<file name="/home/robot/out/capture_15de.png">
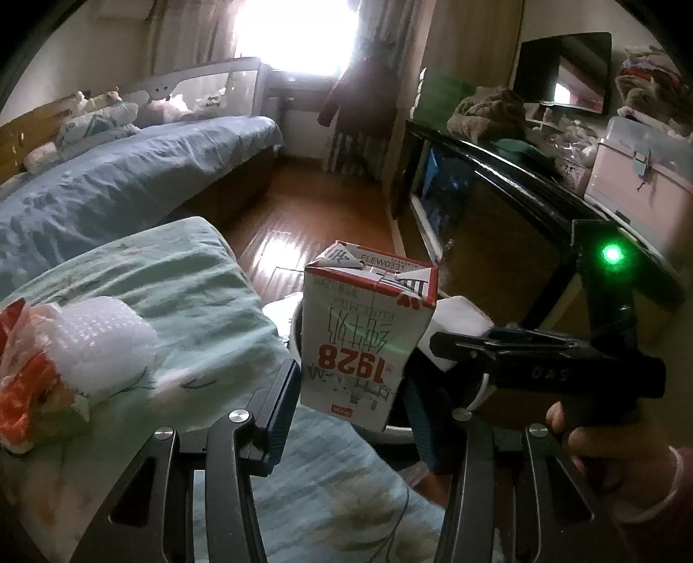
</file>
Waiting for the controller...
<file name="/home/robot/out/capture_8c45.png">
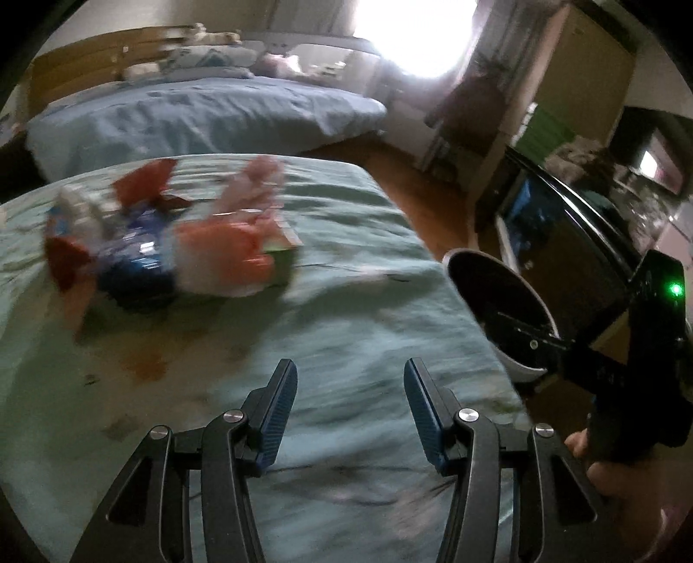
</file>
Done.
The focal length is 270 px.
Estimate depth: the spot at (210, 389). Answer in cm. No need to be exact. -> About 14 cm
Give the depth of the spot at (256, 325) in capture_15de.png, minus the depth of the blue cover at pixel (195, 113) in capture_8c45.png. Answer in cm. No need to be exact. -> -19 cm
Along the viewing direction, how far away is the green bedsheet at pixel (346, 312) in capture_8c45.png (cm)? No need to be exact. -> About 21 cm
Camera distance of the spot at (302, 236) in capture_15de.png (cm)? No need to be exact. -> About 124 cm
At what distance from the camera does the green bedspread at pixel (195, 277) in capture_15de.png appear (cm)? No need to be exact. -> About 25 cm
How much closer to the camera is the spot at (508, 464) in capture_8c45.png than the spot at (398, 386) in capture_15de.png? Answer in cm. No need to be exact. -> 4 cm
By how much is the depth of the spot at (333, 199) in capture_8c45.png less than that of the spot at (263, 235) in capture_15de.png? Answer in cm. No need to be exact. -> 87 cm
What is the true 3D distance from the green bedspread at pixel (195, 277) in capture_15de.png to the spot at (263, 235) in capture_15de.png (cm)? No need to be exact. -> About 101 cm
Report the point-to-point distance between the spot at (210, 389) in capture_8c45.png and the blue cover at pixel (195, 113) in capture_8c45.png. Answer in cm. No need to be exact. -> About 57 cm
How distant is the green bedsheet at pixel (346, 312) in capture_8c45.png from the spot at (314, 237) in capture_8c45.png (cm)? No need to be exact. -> About 9 cm
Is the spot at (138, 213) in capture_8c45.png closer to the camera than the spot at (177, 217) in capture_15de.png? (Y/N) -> Y
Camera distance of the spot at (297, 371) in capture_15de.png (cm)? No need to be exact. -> About 11 cm
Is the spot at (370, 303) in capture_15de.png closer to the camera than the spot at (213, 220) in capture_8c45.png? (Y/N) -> Y
